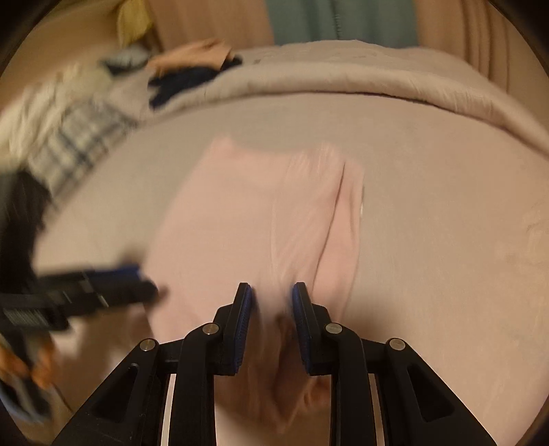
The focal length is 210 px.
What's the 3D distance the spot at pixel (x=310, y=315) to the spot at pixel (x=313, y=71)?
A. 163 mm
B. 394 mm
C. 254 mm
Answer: B
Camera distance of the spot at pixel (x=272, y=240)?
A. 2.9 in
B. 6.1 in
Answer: B
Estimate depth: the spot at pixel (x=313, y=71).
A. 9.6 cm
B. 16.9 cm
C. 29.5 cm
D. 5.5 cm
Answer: C
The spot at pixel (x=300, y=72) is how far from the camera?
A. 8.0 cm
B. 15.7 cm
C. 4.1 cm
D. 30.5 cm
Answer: D
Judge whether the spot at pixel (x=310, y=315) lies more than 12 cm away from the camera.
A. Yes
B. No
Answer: B
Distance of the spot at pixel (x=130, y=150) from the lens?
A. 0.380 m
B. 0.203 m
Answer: A
